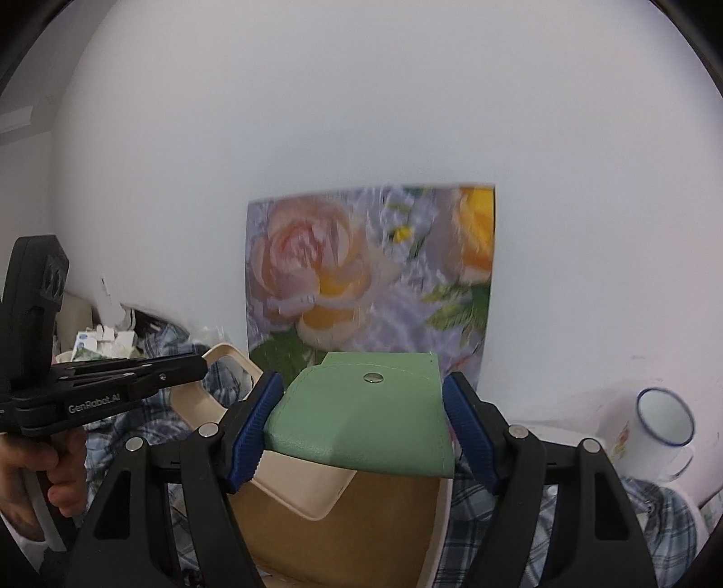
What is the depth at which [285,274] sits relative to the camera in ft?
1.046

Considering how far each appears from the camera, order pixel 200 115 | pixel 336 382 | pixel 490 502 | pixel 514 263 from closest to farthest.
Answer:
1. pixel 336 382
2. pixel 490 502
3. pixel 514 263
4. pixel 200 115

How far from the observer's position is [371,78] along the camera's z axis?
0.237 m

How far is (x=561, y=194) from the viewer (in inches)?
8.47

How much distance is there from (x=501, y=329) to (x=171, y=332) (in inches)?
21.35

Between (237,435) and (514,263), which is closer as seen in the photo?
(237,435)

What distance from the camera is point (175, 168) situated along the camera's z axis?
0.380 metres

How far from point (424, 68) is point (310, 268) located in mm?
264

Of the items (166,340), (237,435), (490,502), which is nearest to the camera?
(237,435)

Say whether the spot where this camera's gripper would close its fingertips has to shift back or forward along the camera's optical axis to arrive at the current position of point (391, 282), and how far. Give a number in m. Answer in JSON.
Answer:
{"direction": "forward", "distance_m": 0.139}

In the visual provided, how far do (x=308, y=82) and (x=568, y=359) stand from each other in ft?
1.528

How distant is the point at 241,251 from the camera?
378 mm

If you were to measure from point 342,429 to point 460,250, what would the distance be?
19.7 cm

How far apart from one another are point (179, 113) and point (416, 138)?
441 millimetres

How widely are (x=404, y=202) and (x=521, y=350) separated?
21.5cm

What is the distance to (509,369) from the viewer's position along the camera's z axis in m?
0.299

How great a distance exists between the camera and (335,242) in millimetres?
288

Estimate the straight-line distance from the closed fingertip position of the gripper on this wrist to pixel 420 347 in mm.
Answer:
147

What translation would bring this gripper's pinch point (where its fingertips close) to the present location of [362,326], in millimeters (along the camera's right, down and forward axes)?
(1, -11, 158)

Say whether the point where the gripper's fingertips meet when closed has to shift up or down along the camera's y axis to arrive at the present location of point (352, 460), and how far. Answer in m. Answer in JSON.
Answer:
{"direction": "down", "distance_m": 0.017}

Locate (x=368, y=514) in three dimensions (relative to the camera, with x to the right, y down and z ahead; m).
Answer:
(0.008, 0.209, 0.217)

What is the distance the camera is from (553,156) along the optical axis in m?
0.204

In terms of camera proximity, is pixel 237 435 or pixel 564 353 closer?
pixel 237 435

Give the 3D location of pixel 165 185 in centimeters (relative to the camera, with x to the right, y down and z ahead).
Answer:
(-37.5, -22.4, 40.3)

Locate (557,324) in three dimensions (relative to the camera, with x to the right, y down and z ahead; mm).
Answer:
(225, 25, 260)

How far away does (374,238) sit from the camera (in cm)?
27.0

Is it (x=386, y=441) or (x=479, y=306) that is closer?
(x=386, y=441)
